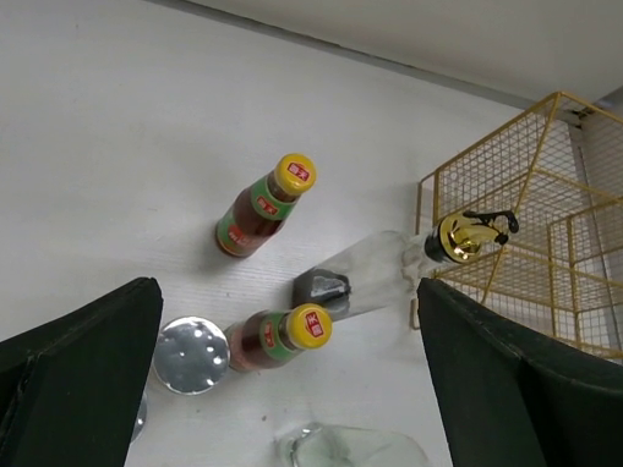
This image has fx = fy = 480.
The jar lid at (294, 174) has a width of 32 mm.
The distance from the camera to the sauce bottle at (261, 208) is 425 mm.
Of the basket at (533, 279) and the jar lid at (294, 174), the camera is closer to the jar lid.
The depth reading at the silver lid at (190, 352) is 352 mm.
